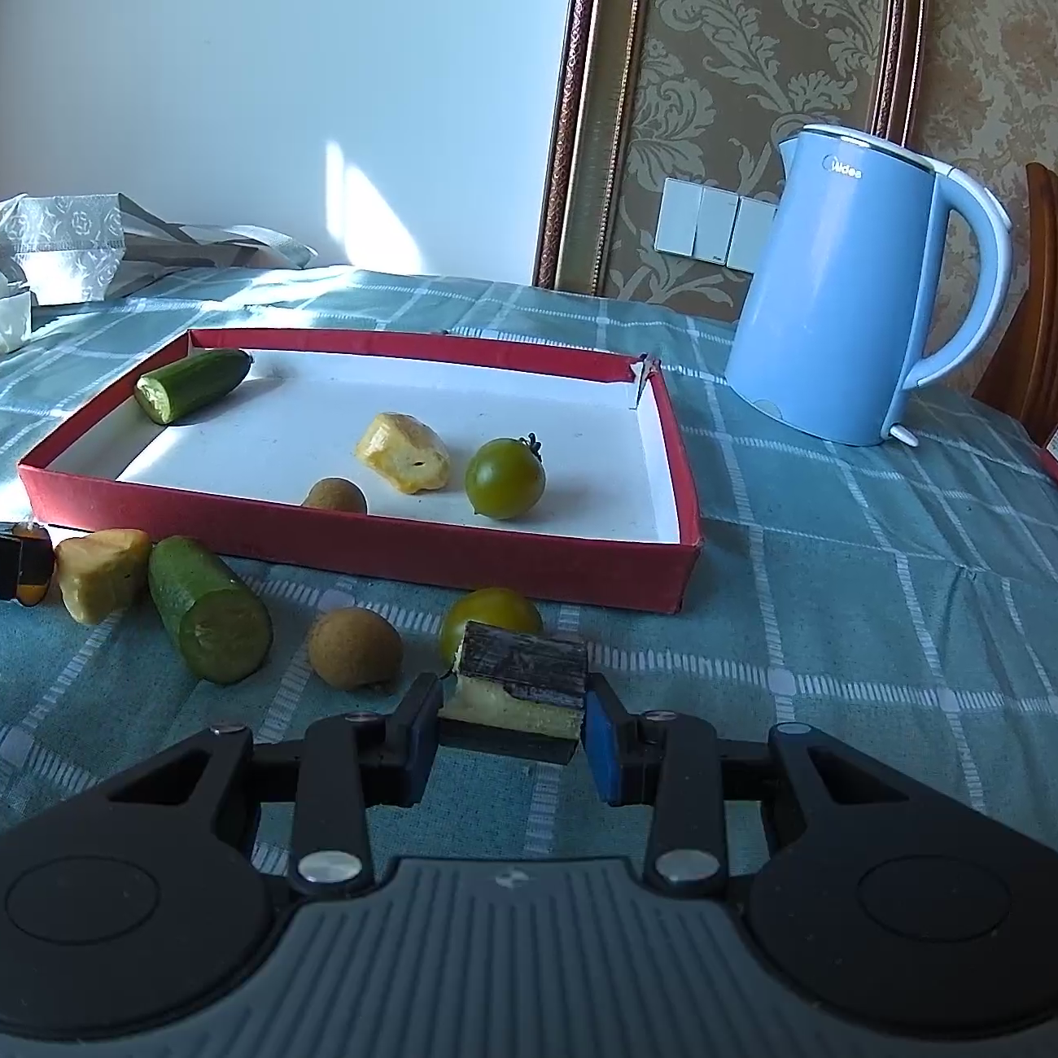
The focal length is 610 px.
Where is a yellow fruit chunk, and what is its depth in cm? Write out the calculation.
Pixel: (406, 452)
Edges: (368, 425), (447, 484)
Size in the image = sqrt((447 - 368)^2 + (484 - 425)^2) = 99 px
Real size ≈ 4.8 cm
Distance = focal length * real size / size in the image = 610 * 4.8 / 99 = 29.6 cm
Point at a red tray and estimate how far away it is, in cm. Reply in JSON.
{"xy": [369, 538], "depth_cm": 22.4}
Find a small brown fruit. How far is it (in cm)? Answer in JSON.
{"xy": [337, 496], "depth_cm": 24.2}
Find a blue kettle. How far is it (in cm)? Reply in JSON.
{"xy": [850, 286], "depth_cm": 35.7}
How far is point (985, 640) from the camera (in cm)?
24.8
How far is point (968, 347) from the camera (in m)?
0.326
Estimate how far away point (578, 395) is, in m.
0.375
